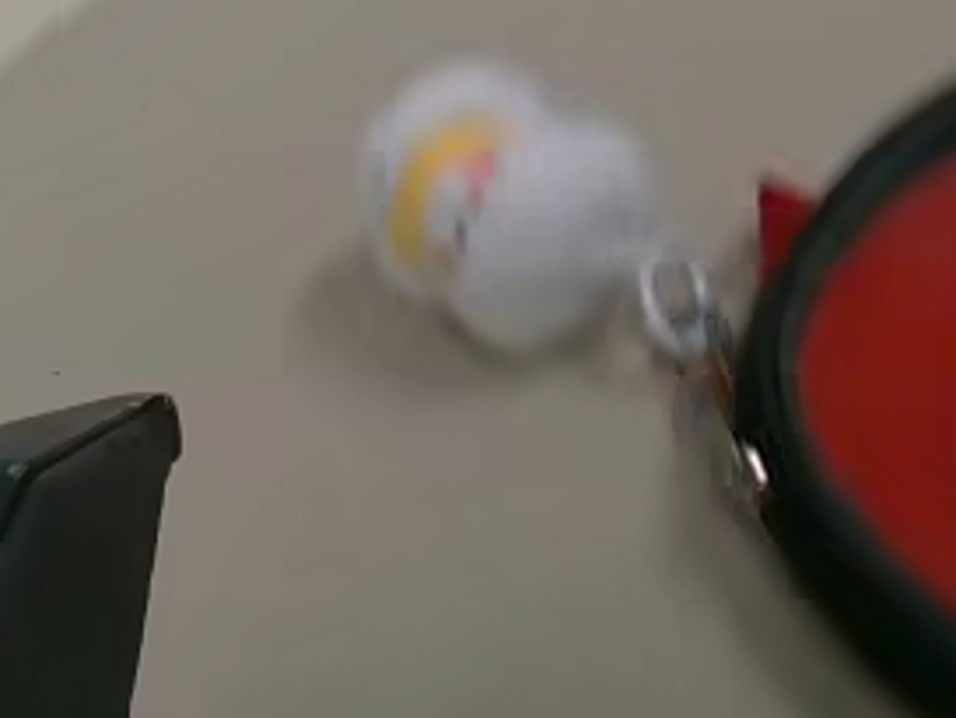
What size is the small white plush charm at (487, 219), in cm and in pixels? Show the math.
True size ≈ 4.7 cm
Edges: (435, 310), (556, 100)
Size in pixels = √((556 - 435)² + (310 - 100)²) = 242 px
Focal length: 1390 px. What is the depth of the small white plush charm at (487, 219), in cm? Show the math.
Depth = focal length × true size / size in pixels = 1390 × 4.7 / 242 = 27.0 cm
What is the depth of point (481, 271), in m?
0.26
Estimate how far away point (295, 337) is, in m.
0.30
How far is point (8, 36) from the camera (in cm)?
45.8
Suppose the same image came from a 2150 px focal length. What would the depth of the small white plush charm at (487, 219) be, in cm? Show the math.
Depth = focal length × true size / size in pixels = 2150 × 4.7 / 242 = 41.8 cm
